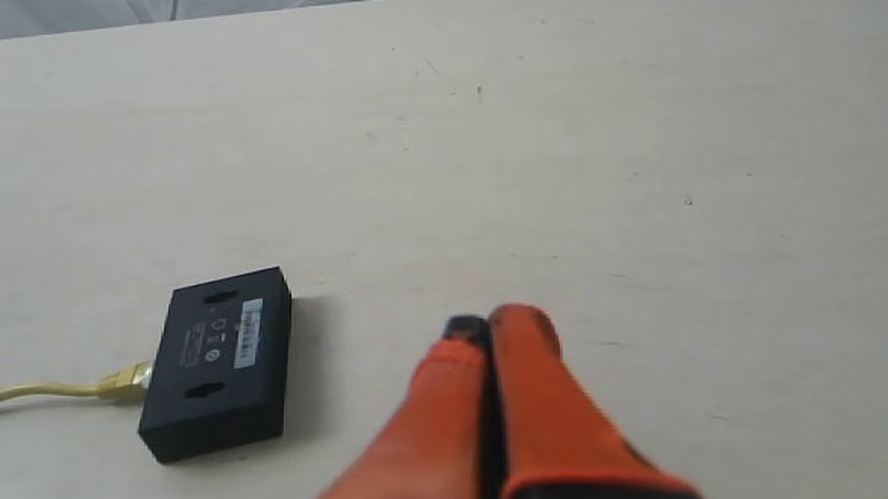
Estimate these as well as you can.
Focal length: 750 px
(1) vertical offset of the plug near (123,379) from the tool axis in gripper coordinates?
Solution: Move the gripper 13.8 cm down.
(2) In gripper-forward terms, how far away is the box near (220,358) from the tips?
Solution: It's 18.2 cm.
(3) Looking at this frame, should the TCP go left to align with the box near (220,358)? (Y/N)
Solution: Y
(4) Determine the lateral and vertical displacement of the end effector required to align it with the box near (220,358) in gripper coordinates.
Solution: It's 11.6 cm left and 12.0 cm down in the gripper's frame.
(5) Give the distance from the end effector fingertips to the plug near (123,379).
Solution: I'd put it at 28.9 cm.
